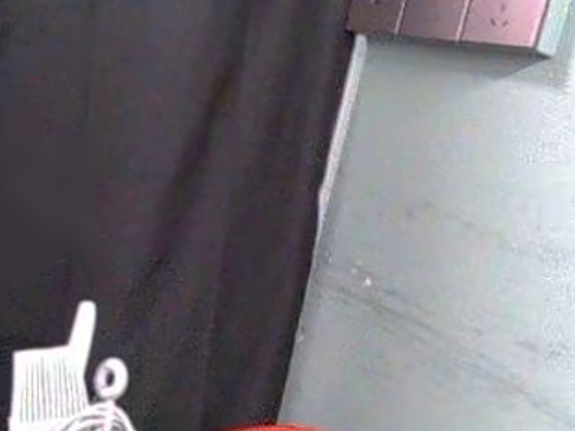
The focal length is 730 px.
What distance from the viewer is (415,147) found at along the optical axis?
34.61 inches

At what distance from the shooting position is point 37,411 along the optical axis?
313 millimetres

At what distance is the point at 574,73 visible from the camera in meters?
0.742

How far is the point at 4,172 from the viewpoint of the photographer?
81.8cm

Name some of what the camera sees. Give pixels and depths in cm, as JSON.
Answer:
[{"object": "tall black hanging curtain", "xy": [34, 60], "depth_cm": 79.2}]

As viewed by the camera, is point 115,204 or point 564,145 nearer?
point 564,145

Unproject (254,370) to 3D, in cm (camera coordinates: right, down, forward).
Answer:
(-4.6, 20.9, 97.5)

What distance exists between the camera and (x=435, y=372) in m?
0.839

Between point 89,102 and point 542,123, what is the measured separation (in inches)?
19.46

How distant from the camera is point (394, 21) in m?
0.860

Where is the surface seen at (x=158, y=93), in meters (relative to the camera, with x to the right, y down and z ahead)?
(-0.156, -0.146, 0.866)

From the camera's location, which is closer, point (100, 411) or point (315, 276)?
point (100, 411)

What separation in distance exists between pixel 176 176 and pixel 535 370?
0.463 metres

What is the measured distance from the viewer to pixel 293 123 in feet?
3.065

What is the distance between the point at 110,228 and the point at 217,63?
0.243 m

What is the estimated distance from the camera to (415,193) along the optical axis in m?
0.876

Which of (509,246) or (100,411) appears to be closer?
(100,411)

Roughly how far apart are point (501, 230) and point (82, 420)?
1.919ft
